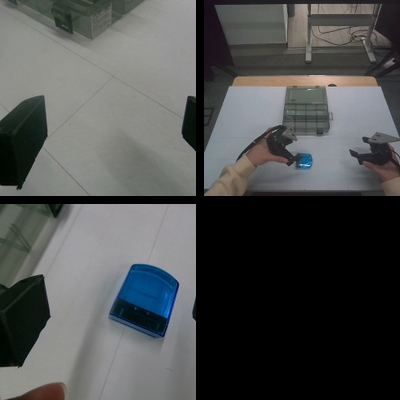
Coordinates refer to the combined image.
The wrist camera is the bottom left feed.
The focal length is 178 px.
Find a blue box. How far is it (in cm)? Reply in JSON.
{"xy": [146, 301], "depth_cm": 15.8}
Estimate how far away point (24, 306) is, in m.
0.075
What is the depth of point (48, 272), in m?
0.181
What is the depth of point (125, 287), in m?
0.161
